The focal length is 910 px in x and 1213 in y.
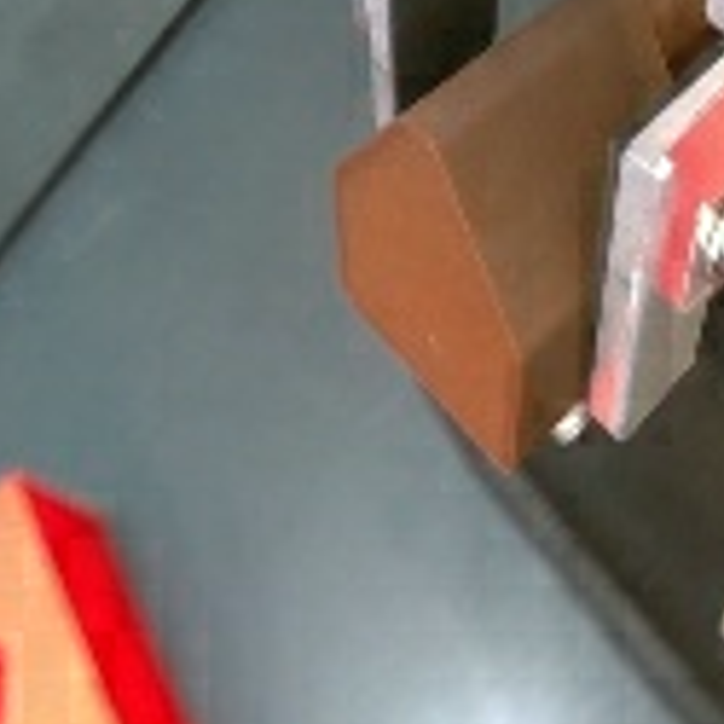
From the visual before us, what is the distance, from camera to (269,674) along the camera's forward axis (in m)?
0.33

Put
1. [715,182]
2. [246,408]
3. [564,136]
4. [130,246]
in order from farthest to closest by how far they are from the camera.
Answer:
[130,246] > [246,408] > [564,136] > [715,182]

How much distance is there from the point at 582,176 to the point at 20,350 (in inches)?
12.98

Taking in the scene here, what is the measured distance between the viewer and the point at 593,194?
0.13 metres

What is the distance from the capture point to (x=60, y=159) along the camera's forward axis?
41.8cm

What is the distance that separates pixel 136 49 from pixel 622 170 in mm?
341

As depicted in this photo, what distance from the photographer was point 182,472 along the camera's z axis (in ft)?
1.20

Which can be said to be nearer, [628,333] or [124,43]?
[628,333]

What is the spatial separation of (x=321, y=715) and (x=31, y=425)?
16.1 centimetres

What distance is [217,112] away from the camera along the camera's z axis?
1.334ft

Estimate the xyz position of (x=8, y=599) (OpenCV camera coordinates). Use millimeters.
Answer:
(-118, 61, 317)

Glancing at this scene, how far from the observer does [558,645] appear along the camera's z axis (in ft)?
0.99

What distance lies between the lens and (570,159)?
0.13 m

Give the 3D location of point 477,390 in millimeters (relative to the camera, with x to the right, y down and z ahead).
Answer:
(17, 3, 134)

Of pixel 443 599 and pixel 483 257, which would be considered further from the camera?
pixel 443 599

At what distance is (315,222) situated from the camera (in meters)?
0.38

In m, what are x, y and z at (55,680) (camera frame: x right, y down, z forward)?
(-0.099, 0.078, 0.303)

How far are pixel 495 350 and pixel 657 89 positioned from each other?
0.134ft

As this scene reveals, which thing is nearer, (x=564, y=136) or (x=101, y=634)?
(x=564, y=136)

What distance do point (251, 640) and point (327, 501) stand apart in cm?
4.7

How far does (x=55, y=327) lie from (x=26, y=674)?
0.435 feet

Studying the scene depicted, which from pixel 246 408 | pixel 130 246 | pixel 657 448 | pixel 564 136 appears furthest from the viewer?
pixel 130 246

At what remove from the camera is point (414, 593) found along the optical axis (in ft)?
1.06
